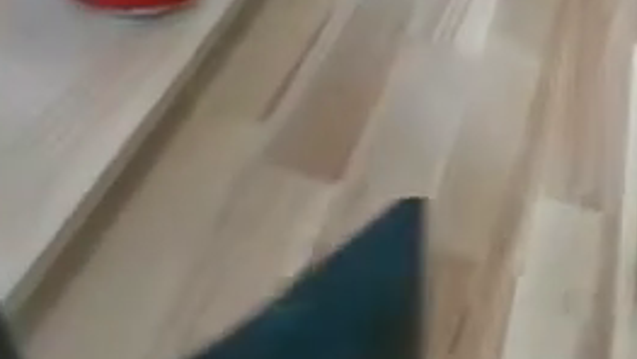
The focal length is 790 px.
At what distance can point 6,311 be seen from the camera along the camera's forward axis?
273mm

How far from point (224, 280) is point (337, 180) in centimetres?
7.1

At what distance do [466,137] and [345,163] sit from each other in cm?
6.4

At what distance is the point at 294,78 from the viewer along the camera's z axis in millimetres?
411

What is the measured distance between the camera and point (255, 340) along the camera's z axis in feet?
0.231

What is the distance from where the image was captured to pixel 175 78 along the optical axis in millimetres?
343

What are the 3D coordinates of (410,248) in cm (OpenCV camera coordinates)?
(1.1, 0.8, 9.0)

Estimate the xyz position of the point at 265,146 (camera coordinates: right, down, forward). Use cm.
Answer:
(-2.4, -1.6, 37.9)

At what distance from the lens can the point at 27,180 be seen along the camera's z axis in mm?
300

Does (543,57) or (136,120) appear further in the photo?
(543,57)

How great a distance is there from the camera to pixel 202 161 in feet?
1.213

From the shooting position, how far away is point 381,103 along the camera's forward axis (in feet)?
1.321

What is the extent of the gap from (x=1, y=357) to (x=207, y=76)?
0.172 m

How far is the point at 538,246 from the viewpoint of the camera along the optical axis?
34.8 centimetres

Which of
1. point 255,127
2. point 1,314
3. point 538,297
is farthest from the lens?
point 255,127

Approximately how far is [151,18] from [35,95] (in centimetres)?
6.4

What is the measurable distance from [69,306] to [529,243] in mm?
188

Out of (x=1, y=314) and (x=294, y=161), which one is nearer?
(x=1, y=314)

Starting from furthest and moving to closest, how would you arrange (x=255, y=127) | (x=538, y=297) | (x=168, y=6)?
(x=255, y=127), (x=168, y=6), (x=538, y=297)

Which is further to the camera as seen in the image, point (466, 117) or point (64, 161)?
point (466, 117)

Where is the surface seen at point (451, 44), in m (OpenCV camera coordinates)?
(0.075, -0.076, 0.439)

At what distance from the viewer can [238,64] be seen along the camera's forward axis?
41.5cm

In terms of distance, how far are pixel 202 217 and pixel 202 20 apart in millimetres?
89
